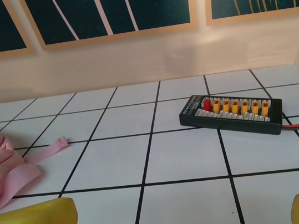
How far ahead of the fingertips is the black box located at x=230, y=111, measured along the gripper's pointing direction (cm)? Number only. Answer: 23.6
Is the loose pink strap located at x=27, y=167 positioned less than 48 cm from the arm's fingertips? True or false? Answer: True
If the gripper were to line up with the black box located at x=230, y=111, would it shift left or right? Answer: right
